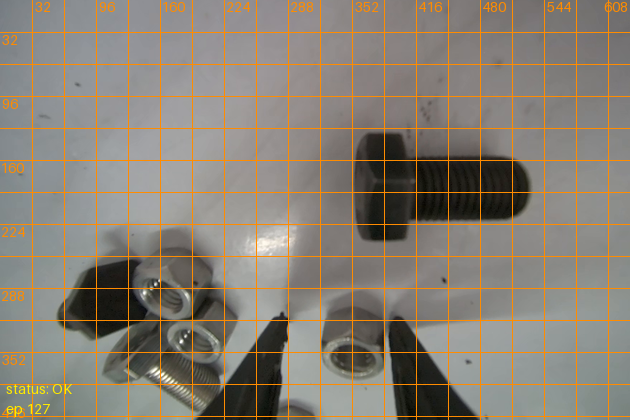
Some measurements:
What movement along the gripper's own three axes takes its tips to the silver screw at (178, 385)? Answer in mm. Left: 70 mm, down: 34 mm, back: 0 mm
